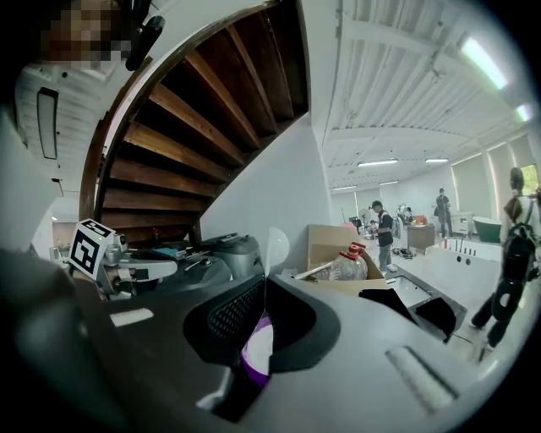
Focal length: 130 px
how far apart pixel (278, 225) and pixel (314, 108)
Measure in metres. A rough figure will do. 1.4
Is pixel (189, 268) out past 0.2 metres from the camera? Yes
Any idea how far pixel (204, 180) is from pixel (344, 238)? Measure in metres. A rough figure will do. 1.7
